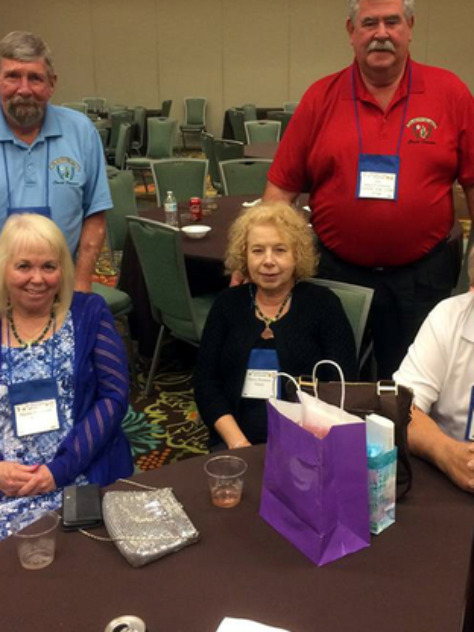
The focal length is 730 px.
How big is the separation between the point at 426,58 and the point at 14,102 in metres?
10.8

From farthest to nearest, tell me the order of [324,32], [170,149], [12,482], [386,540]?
[324,32] > [170,149] > [12,482] > [386,540]

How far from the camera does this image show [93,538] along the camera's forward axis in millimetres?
1396

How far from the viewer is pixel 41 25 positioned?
12815 mm

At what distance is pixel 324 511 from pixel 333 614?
0.17 metres

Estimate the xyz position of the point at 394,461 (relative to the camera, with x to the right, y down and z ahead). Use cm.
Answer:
(29, 27, 138)

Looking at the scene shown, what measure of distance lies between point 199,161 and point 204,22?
807cm

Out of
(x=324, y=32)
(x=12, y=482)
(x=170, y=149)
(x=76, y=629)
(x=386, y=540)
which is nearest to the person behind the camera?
(x=76, y=629)

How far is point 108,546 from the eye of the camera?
4.52ft

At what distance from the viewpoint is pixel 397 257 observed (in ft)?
8.27

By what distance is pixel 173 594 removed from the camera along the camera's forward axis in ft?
4.05

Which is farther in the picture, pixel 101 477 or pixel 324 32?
pixel 324 32

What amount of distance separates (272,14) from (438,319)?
11572 mm

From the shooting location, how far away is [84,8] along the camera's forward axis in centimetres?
1257

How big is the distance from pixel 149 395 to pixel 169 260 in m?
0.93

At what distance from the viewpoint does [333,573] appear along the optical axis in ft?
4.23

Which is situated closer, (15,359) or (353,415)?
(353,415)

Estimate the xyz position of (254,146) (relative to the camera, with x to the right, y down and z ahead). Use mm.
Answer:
(175, -1695, 7257)

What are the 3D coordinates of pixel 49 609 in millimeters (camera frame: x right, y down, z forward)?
(-299, 467, 1208)

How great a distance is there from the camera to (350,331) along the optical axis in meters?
2.31

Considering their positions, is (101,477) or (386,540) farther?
(101,477)

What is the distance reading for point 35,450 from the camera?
6.64 ft

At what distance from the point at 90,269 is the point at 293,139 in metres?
0.89
